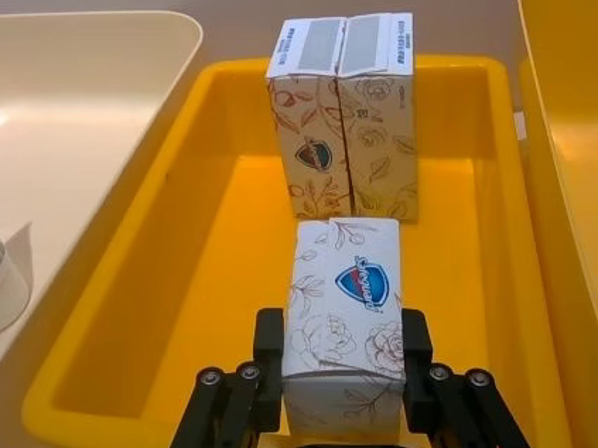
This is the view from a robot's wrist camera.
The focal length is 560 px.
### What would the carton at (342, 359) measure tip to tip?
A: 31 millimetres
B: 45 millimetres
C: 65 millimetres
C

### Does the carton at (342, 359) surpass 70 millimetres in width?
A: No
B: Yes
A

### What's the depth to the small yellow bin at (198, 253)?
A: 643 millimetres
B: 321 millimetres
B

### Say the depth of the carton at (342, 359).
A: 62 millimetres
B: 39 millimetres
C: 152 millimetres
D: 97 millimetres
C

